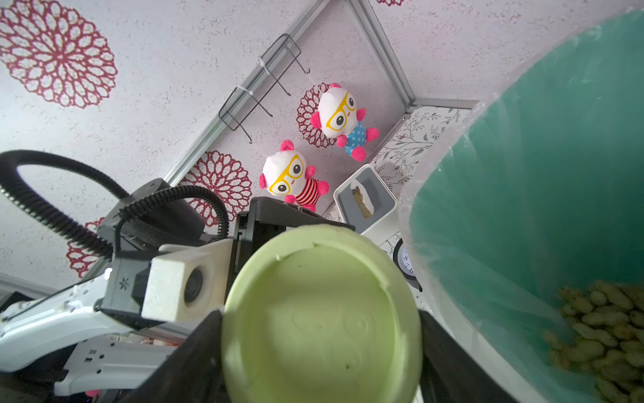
**What distance separates point x=448, y=84 from the camera?**
587 millimetres

**So is point x=491, y=348 further from the camera than 50 millimetres, would you say? Return a boolean.**
True

**What is the direct line distance between point x=65, y=51 and point x=344, y=159?**
663 millimetres

**What's the camera depth reading for point x=65, y=51?**
429 millimetres

**How far apart, point to point, are point x=448, y=84 and point x=71, y=190?**
939 millimetres

**Now find how far point x=239, y=114 is from point x=491, y=348.**
594 millimetres

